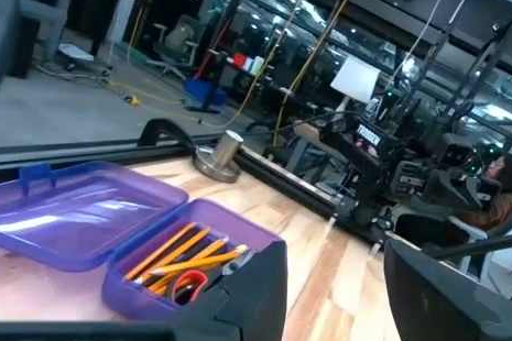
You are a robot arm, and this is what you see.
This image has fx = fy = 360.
Prompt: how far is the orange pencil located at (159, 251) away from the gripper tips
Response: 32.3 cm

Prompt: In the end effector's frame, what displacement reaches the scissors?
Response: 11.8 cm to the left, 13.9 cm down, 19.8 cm forward

